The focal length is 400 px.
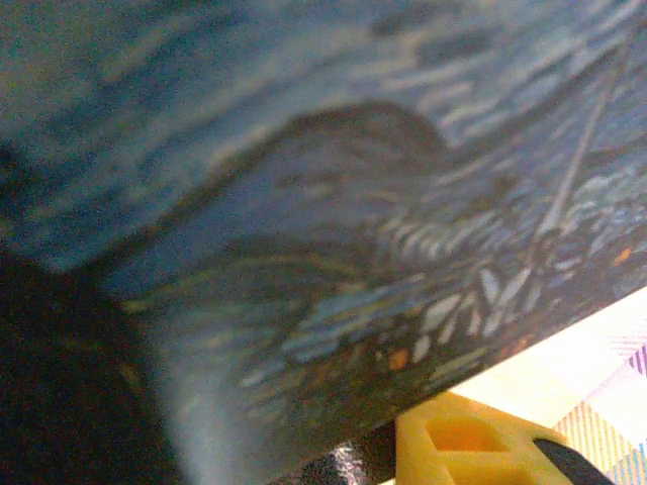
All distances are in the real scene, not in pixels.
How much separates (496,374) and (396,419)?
0.940 feet

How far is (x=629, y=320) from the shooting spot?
16.44 inches

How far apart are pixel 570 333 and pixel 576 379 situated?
0.581ft

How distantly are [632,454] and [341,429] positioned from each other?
2.415 ft

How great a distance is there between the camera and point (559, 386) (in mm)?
445

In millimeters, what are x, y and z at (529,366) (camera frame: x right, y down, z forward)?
(182, 105, 338)

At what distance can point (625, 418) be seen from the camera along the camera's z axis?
583 mm

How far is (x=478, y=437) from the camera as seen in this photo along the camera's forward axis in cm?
6.3

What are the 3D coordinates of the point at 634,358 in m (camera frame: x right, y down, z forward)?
(0.451, 0.163, 0.559)

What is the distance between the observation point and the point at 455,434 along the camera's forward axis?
63 millimetres

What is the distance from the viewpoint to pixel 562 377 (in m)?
0.425

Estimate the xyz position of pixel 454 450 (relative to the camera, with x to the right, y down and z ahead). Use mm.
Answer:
(21, 32, 60)

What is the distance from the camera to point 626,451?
57.1 centimetres

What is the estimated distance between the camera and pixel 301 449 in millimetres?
53

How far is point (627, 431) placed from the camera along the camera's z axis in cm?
57.7

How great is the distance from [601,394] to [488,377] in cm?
45.5
